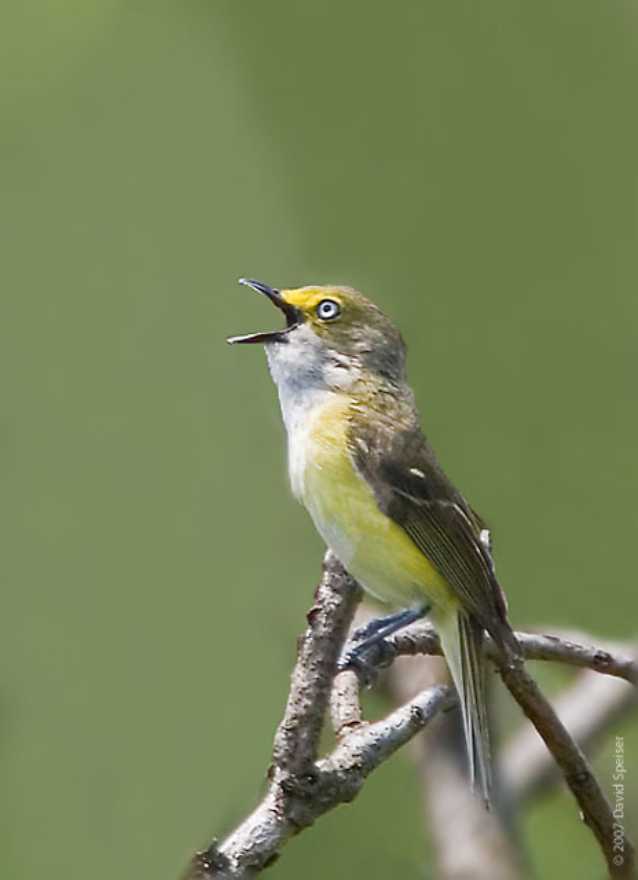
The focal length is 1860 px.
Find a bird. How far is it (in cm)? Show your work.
Location: (384, 484)
Opposite edges: (293, 290), (487, 802)
Apparent size = √((487 − 293)² + (802 − 290)²) = 548 px
Actual size ≈ 11.0 cm
Depth = focal length × actual size ÷ apparent size = 1860 × 11.0 ÷ 548 = 37.3 cm
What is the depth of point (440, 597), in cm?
37.0
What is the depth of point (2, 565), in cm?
35.7
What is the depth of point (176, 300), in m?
0.375
